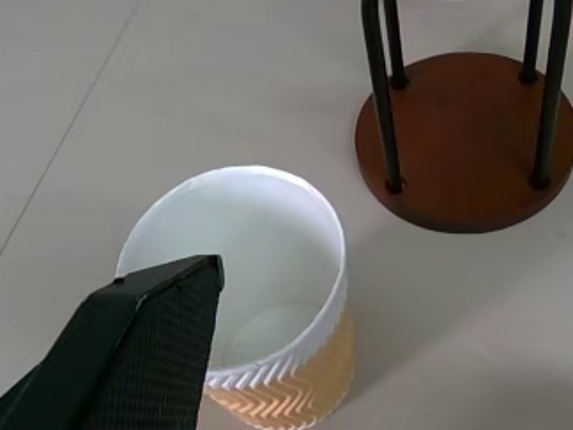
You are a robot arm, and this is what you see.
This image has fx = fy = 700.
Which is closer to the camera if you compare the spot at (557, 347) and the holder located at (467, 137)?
the spot at (557, 347)

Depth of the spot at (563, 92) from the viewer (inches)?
approx. 12.8 in

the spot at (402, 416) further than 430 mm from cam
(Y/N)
N

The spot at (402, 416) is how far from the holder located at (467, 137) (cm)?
approx. 13.2 cm

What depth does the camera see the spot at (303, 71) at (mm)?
approx. 367 mm

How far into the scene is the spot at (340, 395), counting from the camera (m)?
approx. 0.265 m

